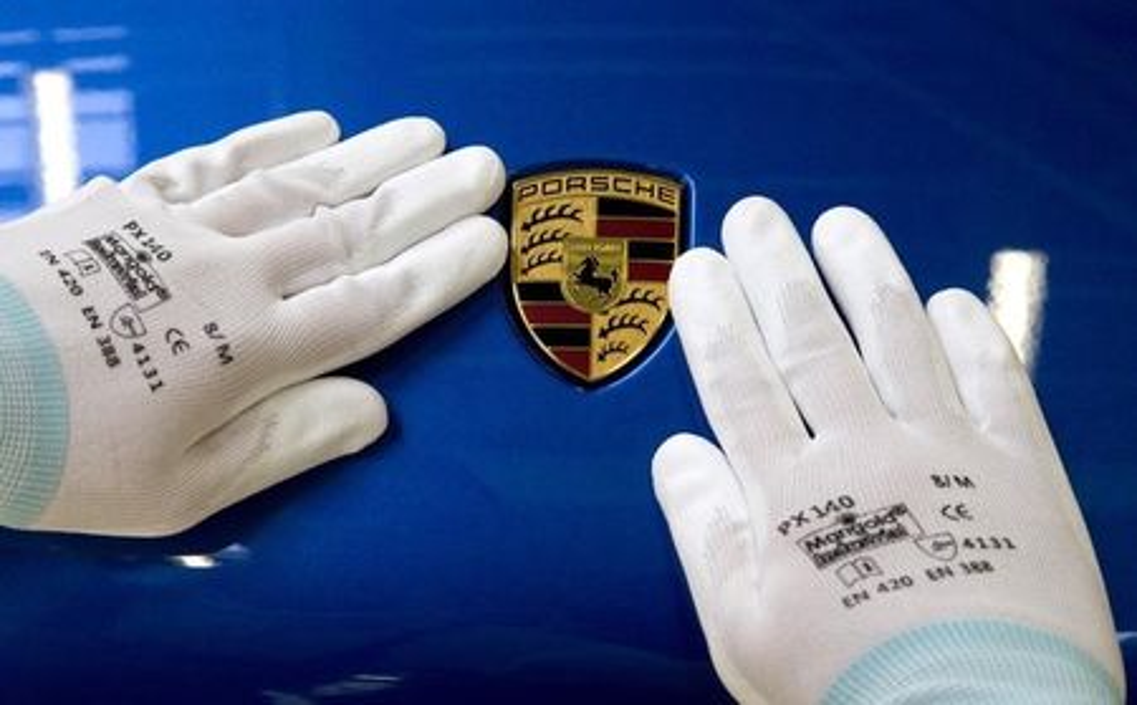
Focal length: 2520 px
Give your best guess for how wide the gold crest badge is. (in cm) Leave out the unit. 4.7
Guess how far the gold crest badge is from the lens. (in cm) Leave out the unit. 74.4
